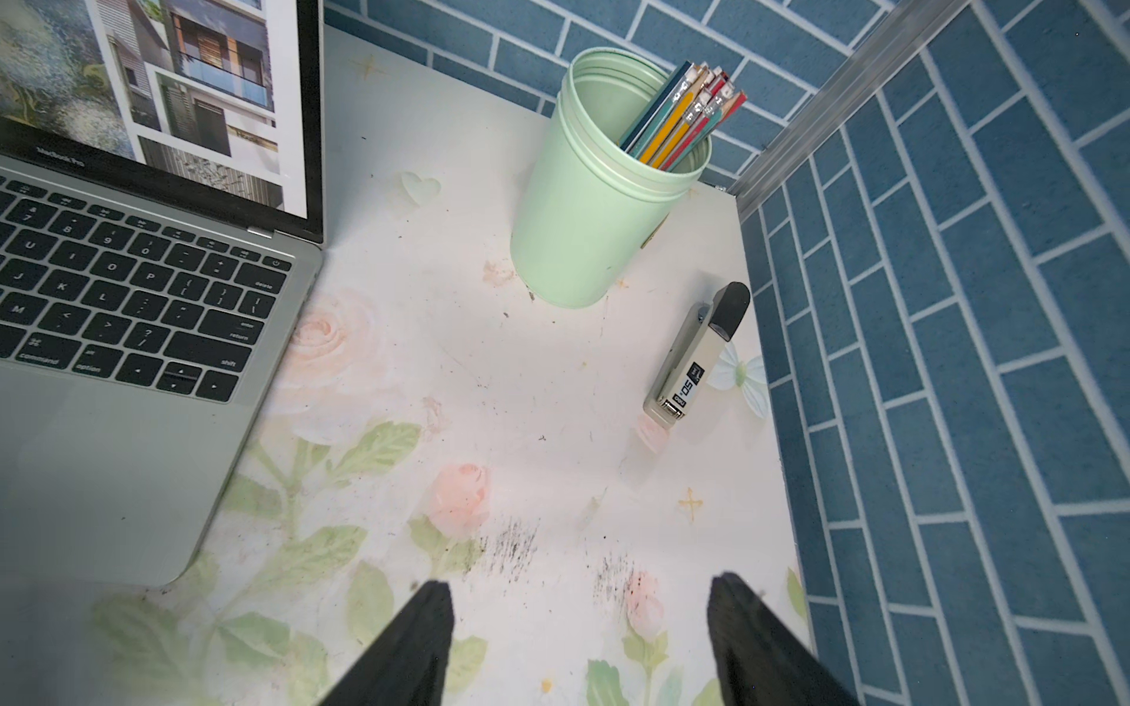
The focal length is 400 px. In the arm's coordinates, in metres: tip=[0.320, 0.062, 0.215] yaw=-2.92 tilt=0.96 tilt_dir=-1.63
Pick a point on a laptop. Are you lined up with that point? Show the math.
Laptop: pixel (162, 233)
Where the gripper would land, going straight down: (463, 575)
Offset right in the picture ~ -0.224 m
Offset up in the picture ~ 0.193 m
Picture right, in the arm's axes = (cos(yaw), sin(yaw)) = (cos(-2.92), sin(-2.92)) = (-0.976, -0.220)
Picture up, in the arm's axes = (-sin(yaw), cos(yaw)) = (0.220, -0.976)
Move = offset right * picture right + offset up * picture up = -0.224 * (-0.976, -0.220) + 0.193 * (0.220, -0.976) = (0.261, -0.139) m
New position = tip + move = (0.320, 0.062) + (0.261, -0.139) = (0.581, -0.077) m
Length of the move = sqrt(0.261**2 + (-0.139)**2) = 0.296 m
Lined up (within 0.02 m)? 0.296 >= 0.02, so no
